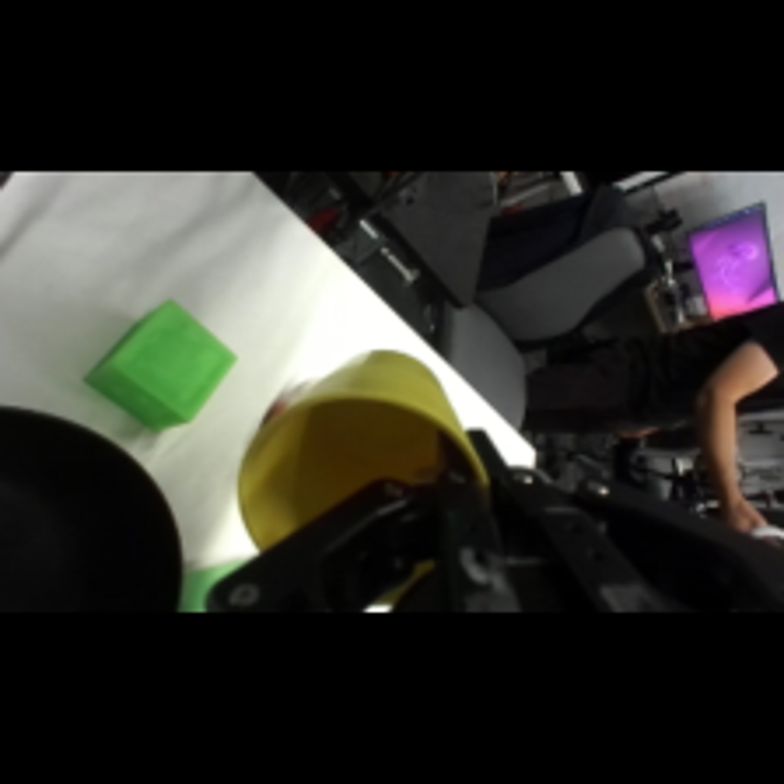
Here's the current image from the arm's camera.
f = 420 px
(1) Counting objects from the left edge of the photo, would the green cube at pixel (162, 365) be counted before the yellow cup at pixel (358, 446)?
Solution: yes
(2) If the green cube at pixel (162, 365) and the yellow cup at pixel (358, 446) were packed in a box in reverse order from how the photo shows them, which side would the yellow cup at pixel (358, 446) be on, right or left?
Solution: left
(3) Laying a cloth over one half of the frame, left or right, which half leaves the part of the black bowl at pixel (71, 516) uncovered?
Solution: right
